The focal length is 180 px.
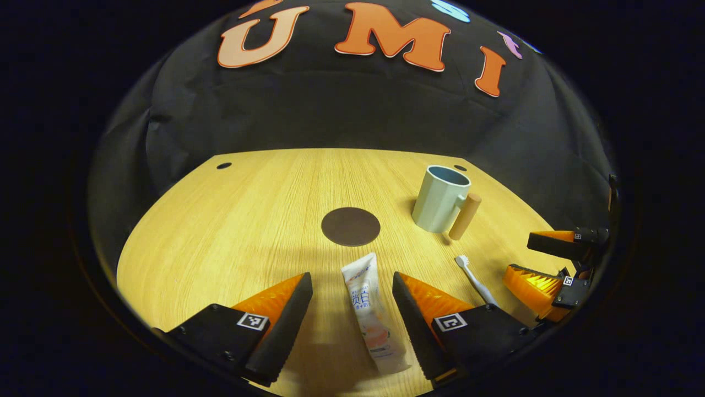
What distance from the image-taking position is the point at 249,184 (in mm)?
373

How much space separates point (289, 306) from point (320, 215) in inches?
8.64

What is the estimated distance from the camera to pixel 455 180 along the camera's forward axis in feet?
0.846

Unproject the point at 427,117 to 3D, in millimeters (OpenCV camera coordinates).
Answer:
(279, -370, 551)

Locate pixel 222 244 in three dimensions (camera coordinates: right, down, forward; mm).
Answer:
(-205, 73, 215)

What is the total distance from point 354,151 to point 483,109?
61.1 centimetres

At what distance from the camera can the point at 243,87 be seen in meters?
0.376

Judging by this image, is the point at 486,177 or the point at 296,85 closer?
the point at 296,85

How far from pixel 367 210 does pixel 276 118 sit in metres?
0.476

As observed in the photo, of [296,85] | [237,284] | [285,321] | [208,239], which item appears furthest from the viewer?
[296,85]

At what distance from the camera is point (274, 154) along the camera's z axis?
54.3 cm

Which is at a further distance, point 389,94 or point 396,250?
point 389,94

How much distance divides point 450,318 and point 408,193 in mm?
349

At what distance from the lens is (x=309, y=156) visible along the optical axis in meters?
0.537

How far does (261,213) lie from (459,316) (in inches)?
12.71

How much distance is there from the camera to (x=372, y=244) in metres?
0.251

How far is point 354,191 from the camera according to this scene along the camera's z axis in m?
0.377

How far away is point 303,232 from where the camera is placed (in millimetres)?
261

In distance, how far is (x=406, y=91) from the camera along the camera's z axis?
18.74 inches

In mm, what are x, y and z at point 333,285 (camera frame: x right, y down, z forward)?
(-23, 109, 186)

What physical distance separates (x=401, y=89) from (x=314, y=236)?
0.590 meters

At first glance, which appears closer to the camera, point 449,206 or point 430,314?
point 430,314

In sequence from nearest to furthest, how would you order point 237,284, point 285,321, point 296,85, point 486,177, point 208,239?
point 285,321, point 237,284, point 208,239, point 296,85, point 486,177
